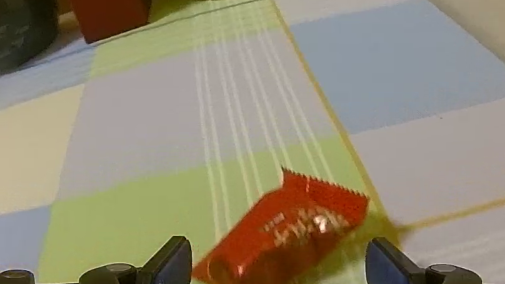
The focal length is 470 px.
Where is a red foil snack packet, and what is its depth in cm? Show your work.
Position in the image: (286, 236)
Edges: (250, 209), (312, 268)
Size in pixels = √((312 − 250)² + (268 − 209)²) = 86 px
Physical size ≈ 3.3 cm
Depth = focal length × physical size ÷ size in pixels = 470 × 3.3 ÷ 86 = 18.0 cm
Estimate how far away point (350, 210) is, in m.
0.171
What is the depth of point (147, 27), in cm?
42.9
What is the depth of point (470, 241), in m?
0.179
